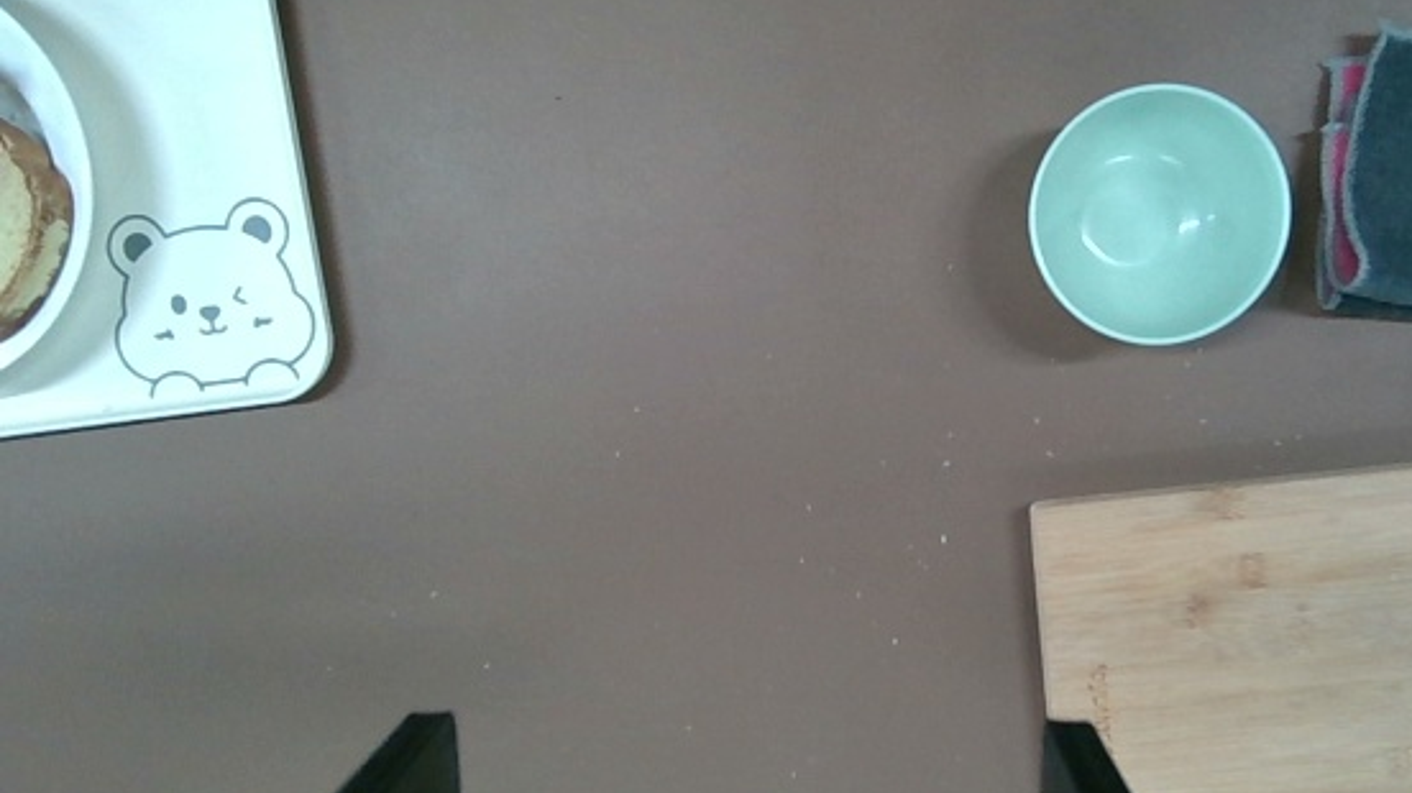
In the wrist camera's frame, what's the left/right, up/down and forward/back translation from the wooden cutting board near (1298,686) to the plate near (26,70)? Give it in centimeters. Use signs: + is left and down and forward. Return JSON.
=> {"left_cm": 66.8, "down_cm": -32.4, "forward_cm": -0.3}
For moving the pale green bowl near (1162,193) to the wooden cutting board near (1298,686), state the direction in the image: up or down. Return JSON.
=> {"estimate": "down"}
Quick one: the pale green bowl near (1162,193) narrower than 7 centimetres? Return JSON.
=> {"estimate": false}
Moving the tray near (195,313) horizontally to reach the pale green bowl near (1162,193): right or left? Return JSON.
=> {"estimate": "right"}
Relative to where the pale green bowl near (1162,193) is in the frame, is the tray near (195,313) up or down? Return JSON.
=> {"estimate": "down"}
